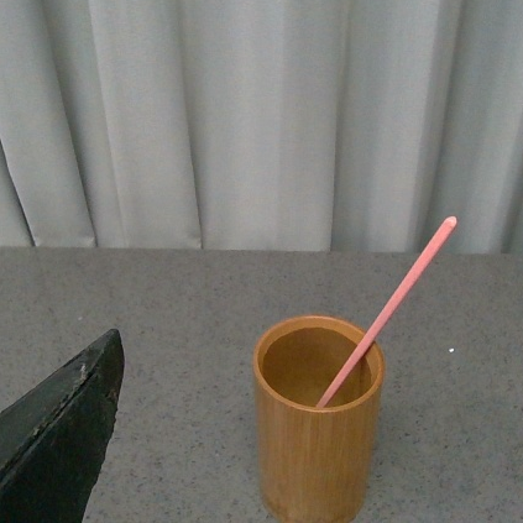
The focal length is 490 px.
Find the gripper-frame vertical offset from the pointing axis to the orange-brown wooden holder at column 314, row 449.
down: 0.19 m

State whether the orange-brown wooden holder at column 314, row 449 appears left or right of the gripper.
right

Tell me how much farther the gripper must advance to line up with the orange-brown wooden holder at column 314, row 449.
0.11 m

